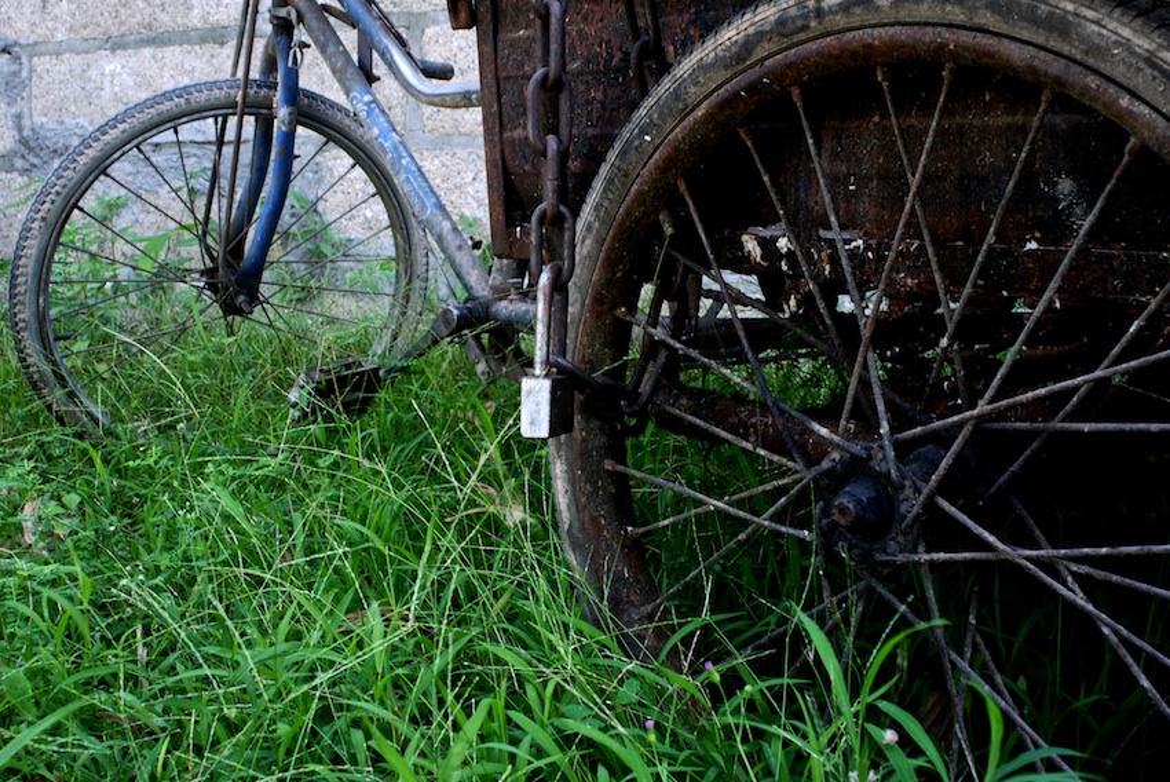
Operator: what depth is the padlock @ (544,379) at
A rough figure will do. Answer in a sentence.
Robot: It's about 106 centimetres away.
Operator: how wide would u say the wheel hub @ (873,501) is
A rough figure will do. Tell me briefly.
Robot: Looks like 9 centimetres.
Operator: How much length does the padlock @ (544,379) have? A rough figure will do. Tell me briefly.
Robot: Best guess, 11 centimetres.
